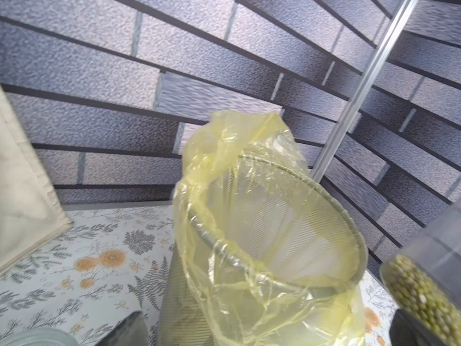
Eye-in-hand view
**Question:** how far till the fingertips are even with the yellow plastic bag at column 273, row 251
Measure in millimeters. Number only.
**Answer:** 271

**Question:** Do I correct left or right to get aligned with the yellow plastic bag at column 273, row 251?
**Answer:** right

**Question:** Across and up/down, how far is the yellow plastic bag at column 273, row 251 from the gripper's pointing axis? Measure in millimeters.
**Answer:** right by 13; down by 211

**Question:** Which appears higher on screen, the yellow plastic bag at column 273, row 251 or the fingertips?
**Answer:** the yellow plastic bag at column 273, row 251

